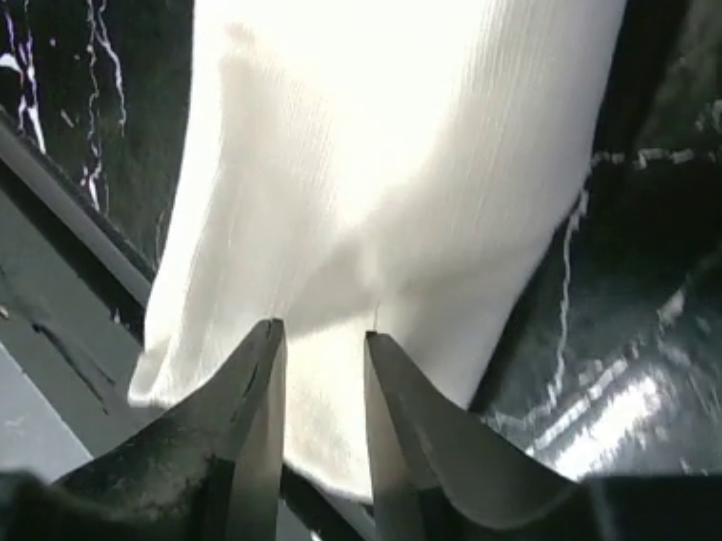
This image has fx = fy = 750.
(1) Need depth of pixel (412, 528) from the camera.
Solution: It's 8.4cm away.
(2) Pixel (341, 473) is how far from the camera?
Solution: Close to 17.9cm.
(3) Between pixel (317, 265) and pixel (469, 492), which is at greater depth?
Solution: I think pixel (317, 265).
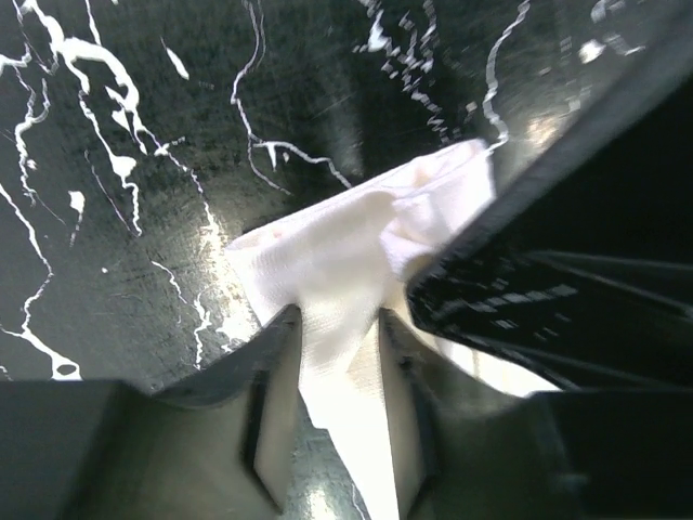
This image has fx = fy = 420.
(4) Need depth of pixel (34, 61) from the camera.
Solution: It's 13.6cm away.
(5) Pixel (107, 267) is how far from the camera?
Solution: Close to 15.4cm.
(6) Between pixel (405, 434) and pixel (126, 38), which is at greater depth?
Solution: I think pixel (126, 38).
